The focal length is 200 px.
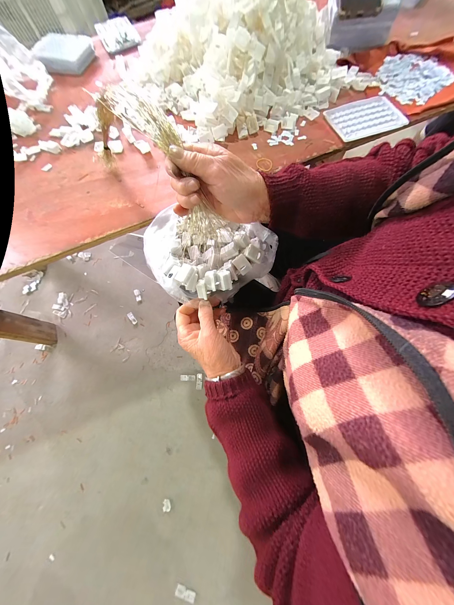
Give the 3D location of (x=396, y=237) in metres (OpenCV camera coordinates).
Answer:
(0.156, -0.060, 0.188)

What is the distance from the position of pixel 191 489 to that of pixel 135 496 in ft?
0.59

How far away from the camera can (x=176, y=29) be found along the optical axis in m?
0.41

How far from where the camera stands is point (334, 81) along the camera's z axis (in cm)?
41.5

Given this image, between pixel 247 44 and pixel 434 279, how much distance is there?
0.51m

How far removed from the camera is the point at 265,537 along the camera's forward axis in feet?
0.66

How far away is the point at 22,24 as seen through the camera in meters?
1.14

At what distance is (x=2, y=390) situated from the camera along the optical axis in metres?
0.81

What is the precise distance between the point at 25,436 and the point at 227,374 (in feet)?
3.16

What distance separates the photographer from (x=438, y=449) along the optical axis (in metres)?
0.09

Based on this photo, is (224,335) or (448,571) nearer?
(448,571)

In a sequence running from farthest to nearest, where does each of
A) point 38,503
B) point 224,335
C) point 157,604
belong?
point 38,503 → point 157,604 → point 224,335

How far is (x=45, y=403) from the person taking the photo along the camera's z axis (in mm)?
790

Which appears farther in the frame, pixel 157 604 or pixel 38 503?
pixel 38 503

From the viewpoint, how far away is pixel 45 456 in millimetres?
718

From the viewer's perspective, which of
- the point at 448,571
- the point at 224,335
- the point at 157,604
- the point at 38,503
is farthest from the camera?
the point at 38,503

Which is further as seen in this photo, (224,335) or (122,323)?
(122,323)

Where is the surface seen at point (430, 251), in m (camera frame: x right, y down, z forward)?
(0.150, -0.038, 0.151)

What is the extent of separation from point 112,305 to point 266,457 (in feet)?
2.90

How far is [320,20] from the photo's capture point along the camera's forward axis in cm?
43.9

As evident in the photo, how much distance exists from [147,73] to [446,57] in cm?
66.3

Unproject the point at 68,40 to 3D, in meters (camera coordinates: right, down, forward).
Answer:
(-0.424, -0.699, 0.546)

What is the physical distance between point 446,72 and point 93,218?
785 mm
